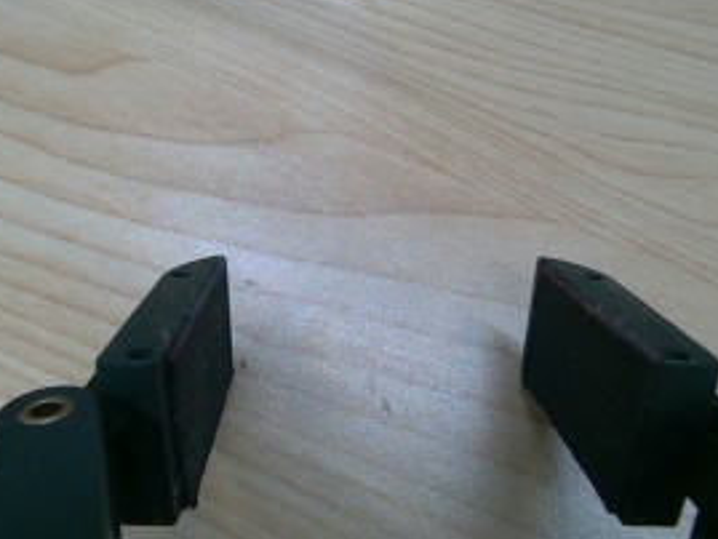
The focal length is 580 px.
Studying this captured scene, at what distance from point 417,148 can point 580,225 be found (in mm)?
40

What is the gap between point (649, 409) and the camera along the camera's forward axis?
6.8 cm

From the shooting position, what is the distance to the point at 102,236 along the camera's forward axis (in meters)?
0.122

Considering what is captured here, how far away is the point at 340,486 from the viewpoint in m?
0.098

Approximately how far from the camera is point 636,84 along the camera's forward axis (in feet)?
0.494

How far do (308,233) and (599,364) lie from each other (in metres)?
0.067

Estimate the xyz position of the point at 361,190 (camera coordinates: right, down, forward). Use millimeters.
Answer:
(0, -18, 130)

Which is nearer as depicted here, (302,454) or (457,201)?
(302,454)

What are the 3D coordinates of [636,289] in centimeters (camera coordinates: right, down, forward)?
(5.6, 0.4, 12.1)

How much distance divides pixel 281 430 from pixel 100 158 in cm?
7.7

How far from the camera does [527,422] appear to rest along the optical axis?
0.105m

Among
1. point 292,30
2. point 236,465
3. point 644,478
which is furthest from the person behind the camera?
point 292,30

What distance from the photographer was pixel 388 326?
0.114 metres

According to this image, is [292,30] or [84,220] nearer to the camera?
[84,220]

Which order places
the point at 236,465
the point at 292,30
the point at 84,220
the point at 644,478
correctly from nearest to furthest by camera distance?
1. the point at 644,478
2. the point at 236,465
3. the point at 84,220
4. the point at 292,30

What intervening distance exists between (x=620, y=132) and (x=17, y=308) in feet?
0.460

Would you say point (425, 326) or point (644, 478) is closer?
point (644, 478)

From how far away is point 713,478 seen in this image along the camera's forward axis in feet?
0.216

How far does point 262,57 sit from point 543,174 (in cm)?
7.6

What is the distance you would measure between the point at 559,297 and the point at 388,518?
0.150ft

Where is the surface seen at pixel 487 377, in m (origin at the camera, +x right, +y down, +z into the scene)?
(0.024, 0.020, 0.110)

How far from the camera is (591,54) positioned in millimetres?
155

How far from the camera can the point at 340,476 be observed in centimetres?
9.9
